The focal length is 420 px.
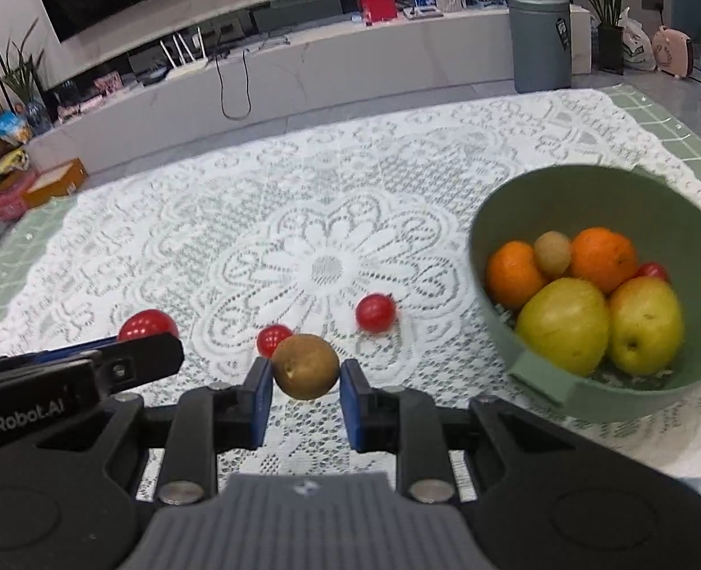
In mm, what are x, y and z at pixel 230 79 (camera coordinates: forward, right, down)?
(1583, -485, -850)

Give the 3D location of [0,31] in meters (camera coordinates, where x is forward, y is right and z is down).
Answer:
(1.373, -1.797, -1.327)

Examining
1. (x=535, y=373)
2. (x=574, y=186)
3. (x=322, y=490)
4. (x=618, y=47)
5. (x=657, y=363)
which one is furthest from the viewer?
(x=618, y=47)

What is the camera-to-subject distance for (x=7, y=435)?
71 millimetres

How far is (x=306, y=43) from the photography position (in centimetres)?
150.3

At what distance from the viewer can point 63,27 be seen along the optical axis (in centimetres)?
141.7

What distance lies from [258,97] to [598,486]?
184.0cm

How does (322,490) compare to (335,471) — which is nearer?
(322,490)

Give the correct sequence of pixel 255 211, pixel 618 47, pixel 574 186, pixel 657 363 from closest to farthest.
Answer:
pixel 657 363 < pixel 574 186 < pixel 255 211 < pixel 618 47

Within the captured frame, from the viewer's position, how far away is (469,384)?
0.909 ft

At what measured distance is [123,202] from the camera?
580 millimetres

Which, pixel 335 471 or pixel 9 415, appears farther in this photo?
pixel 335 471

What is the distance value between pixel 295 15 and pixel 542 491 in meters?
2.068

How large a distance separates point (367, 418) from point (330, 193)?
39.1cm

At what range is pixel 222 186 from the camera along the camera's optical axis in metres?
0.541

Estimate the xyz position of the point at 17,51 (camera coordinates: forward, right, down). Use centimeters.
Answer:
(147.5, -171.0, -122.0)

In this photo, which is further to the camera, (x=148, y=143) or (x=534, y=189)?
(x=148, y=143)

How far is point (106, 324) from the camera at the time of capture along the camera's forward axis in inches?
15.32

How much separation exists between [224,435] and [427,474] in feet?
0.174

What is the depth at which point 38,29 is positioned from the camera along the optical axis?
4.708ft

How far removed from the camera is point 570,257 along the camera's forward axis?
252 millimetres

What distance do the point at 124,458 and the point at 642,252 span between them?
1.164 ft

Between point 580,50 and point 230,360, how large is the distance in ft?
6.370
